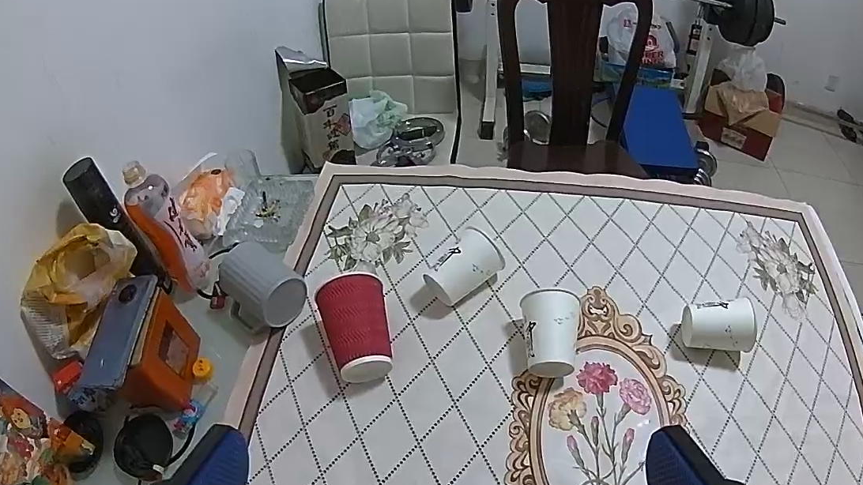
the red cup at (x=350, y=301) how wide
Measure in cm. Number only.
7.2
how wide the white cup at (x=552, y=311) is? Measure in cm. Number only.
6.1
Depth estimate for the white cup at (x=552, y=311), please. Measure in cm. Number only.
53.3
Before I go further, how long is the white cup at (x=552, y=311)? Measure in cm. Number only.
9.9
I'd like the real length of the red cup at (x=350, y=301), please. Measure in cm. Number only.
12.4
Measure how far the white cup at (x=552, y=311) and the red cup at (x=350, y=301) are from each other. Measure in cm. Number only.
22.7
